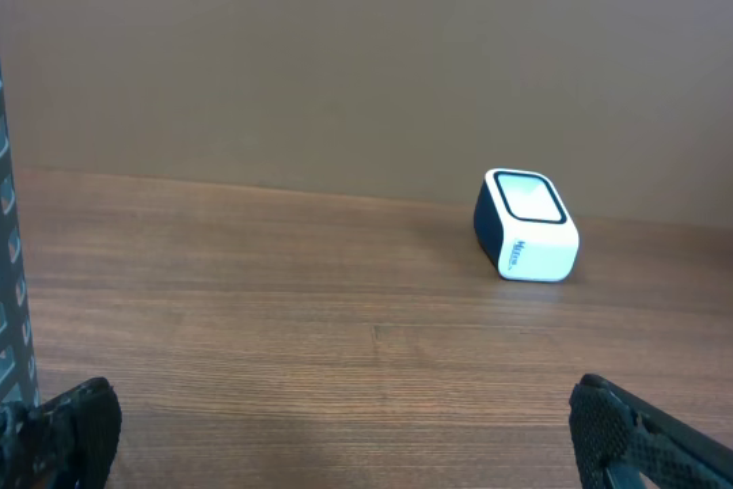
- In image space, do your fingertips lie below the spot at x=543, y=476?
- No
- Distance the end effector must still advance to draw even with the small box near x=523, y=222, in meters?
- 0.360 meters
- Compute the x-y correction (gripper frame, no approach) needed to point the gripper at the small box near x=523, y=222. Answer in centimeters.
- Right by 18.5 centimeters and down by 11.1 centimeters
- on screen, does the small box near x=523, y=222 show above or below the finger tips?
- Above
